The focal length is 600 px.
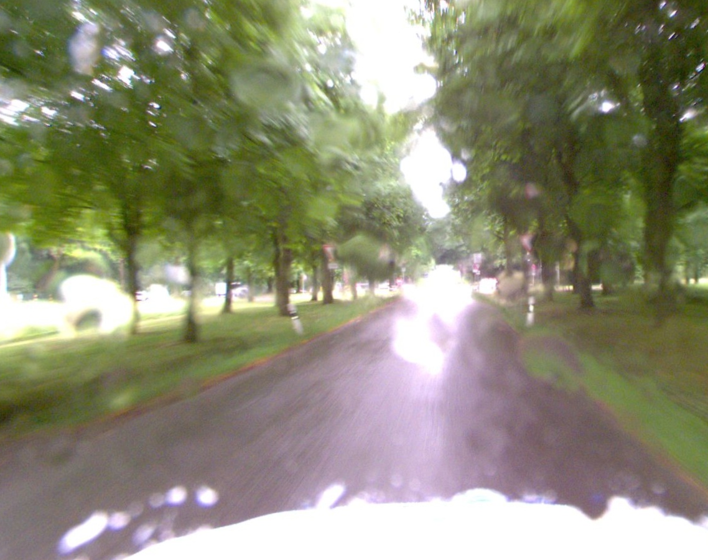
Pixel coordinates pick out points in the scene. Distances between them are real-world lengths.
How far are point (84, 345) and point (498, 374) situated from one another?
48.1ft

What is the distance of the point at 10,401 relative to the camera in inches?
365

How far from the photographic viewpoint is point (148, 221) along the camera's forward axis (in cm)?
2587

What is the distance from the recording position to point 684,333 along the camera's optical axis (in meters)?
13.4

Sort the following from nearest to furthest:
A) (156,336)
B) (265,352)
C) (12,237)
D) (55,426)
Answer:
(55,426) < (265,352) < (156,336) < (12,237)

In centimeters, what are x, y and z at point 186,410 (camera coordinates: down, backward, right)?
(164, -814, -205)

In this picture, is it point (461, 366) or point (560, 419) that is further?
point (461, 366)

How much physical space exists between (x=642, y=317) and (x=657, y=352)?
26.2 feet

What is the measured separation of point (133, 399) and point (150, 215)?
18.4 m

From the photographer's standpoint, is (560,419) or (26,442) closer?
(560,419)

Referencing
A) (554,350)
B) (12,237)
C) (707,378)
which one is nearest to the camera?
(707,378)

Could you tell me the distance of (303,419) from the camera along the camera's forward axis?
273 inches

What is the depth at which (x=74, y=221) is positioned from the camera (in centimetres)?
2575

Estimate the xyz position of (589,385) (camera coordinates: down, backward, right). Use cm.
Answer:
(151, -837, 346)

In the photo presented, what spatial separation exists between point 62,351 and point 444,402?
15183mm

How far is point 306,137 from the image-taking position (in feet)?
48.0

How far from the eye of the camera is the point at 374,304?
32.0m

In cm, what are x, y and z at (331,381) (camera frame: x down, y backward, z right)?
(151, -923, -26)

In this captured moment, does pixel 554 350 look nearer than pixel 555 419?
No

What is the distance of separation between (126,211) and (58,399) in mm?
14864

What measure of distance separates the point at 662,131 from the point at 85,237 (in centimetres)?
2261

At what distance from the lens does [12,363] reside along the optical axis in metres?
15.9

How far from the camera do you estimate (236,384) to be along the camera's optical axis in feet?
32.2
